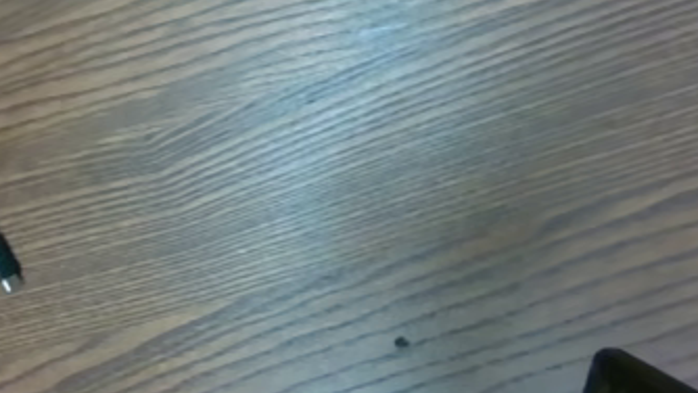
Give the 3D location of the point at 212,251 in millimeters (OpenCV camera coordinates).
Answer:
(-69, 27, 335)

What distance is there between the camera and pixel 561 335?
0.328 metres

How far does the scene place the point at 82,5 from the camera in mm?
325

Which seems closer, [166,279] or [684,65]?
[684,65]

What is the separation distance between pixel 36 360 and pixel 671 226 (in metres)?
0.316

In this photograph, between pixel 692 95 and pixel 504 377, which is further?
pixel 504 377

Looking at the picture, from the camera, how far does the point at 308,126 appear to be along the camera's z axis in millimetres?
324

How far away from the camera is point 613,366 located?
98 mm

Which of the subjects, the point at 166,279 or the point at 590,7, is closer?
the point at 590,7

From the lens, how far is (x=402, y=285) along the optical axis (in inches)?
13.00

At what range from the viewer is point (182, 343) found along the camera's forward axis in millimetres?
342

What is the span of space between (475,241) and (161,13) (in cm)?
18.6

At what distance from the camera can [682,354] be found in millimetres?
325

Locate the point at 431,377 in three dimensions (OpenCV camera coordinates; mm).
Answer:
(37, 84, 335)

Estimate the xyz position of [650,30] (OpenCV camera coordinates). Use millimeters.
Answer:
(130, -73, 308)

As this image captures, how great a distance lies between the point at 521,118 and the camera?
31.7 centimetres

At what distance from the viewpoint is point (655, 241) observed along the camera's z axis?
1.047 ft

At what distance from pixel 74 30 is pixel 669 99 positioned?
0.282 m

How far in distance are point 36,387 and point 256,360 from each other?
122 millimetres

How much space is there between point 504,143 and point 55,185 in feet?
0.734
